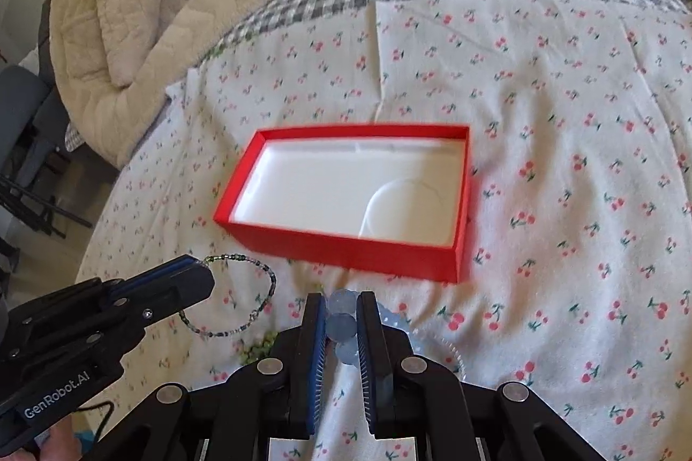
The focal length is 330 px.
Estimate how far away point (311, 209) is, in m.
0.239
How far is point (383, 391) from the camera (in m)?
0.072
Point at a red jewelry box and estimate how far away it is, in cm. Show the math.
Location: (371, 197)
Endpoints: (335, 264), (350, 124)
Apparent size = sqrt((350 - 335)^2 + (264 - 124)^2) = 141 px
Real size: about 10.4 cm
Distance = focal length * real size / apparent size = 330 * 10.4 / 141 = 24.3 cm
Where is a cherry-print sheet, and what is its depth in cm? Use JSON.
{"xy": [612, 287], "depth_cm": 16.0}
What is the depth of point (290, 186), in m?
0.256
